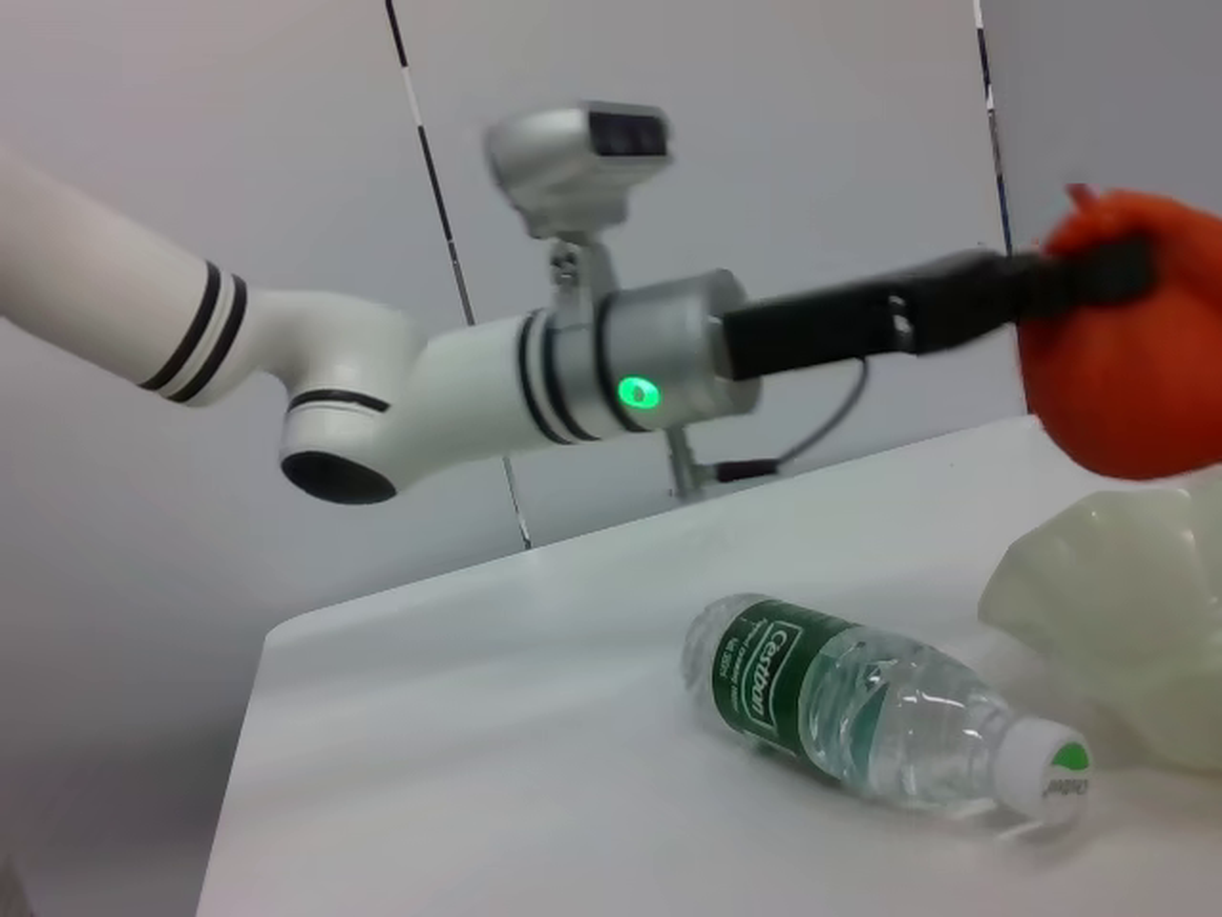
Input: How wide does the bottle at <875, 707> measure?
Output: 61 millimeters.
